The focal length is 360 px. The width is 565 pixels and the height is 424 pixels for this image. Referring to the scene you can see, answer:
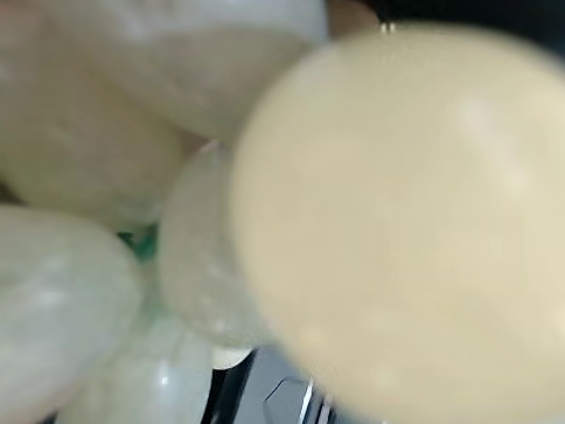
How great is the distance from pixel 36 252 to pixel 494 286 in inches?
2.26

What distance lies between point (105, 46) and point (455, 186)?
4.6 centimetres

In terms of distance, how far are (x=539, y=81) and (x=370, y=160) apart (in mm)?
20

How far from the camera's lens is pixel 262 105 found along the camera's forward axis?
0.156ft

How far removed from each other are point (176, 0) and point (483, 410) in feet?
0.202

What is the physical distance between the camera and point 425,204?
41mm

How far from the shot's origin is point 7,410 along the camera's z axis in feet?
0.161

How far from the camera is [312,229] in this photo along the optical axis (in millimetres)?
47

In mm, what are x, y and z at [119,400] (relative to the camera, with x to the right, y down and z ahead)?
(-25, 29, 57)

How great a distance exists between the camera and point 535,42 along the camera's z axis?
1.68 inches

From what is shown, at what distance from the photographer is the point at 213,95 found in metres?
0.049

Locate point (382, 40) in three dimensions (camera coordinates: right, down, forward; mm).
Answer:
(12, -20, 43)

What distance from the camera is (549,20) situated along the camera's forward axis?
0.041 meters

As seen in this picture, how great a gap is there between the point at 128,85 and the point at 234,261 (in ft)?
0.090

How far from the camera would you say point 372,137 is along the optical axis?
43 millimetres

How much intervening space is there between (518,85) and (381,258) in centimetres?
2.5

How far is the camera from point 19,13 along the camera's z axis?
5.0 cm

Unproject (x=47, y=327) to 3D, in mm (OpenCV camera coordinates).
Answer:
(-30, 15, 50)
